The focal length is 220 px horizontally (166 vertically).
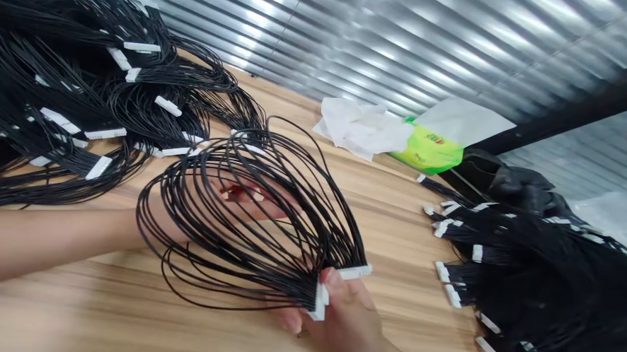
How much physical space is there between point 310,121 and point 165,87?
0.253 m

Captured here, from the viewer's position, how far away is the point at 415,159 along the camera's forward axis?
477mm

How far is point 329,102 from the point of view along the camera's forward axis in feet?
1.336

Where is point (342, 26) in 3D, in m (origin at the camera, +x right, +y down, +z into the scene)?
(0.202, -1.626, 2.047)

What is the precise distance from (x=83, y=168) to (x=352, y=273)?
24.4cm

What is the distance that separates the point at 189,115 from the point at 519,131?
66.5 cm

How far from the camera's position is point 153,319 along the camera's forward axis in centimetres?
13.6

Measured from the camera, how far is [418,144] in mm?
487

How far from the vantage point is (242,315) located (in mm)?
171

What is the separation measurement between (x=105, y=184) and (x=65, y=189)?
3.1 cm

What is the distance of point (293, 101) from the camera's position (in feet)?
1.409

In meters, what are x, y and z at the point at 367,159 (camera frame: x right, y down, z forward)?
(0.088, -0.039, 0.433)

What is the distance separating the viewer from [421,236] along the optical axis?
38.3cm

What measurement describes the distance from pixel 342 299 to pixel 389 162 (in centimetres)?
38.1

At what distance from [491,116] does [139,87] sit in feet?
1.687

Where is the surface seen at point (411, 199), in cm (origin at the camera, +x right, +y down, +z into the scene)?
(15.5, 5.3, 43.1)

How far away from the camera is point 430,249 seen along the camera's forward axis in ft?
1.230

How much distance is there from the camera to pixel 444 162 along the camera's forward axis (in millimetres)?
493
